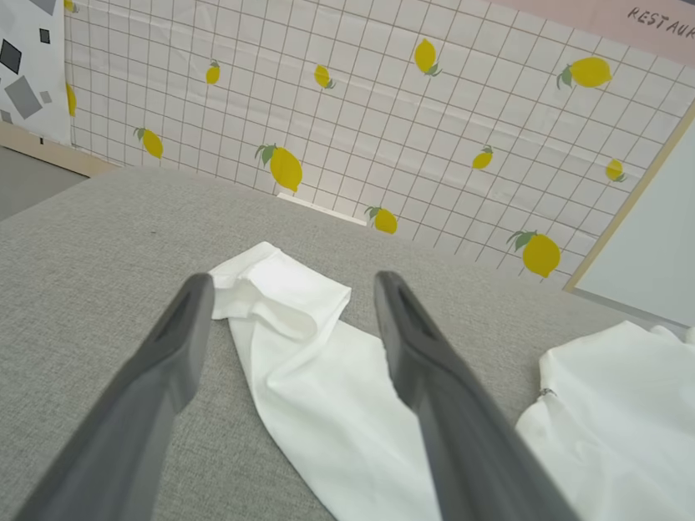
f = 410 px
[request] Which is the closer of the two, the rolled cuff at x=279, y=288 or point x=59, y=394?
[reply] point x=59, y=394
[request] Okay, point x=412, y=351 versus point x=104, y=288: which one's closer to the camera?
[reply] point x=412, y=351
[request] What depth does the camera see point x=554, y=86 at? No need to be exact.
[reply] 803 millimeters
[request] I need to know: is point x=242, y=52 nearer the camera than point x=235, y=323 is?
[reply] no
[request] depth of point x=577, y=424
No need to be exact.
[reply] 269 millimeters
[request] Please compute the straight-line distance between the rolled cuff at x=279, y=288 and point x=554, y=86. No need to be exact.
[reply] 777 millimeters
